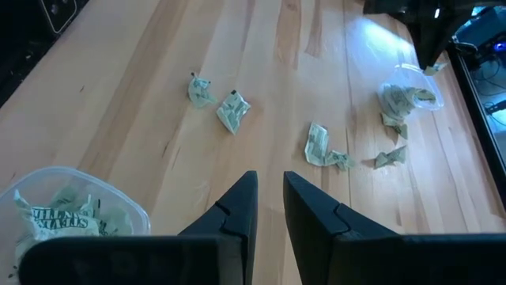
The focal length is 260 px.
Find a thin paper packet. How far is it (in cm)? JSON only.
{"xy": [231, 112], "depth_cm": 30.0}
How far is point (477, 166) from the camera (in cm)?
49.0
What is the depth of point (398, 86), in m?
0.412
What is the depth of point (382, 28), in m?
0.577
